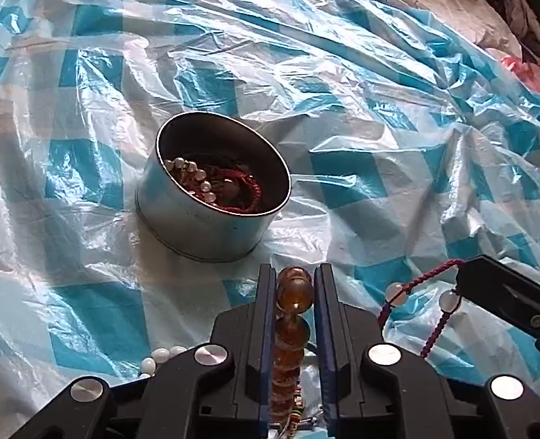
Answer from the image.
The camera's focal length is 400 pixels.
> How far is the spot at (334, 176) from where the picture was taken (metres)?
0.350 m
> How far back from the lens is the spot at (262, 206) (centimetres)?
28.8 cm
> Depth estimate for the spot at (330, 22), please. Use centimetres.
61.3 cm
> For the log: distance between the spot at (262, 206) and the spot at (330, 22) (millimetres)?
468 mm
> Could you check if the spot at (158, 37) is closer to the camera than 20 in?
yep
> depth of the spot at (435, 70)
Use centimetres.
64.1 cm
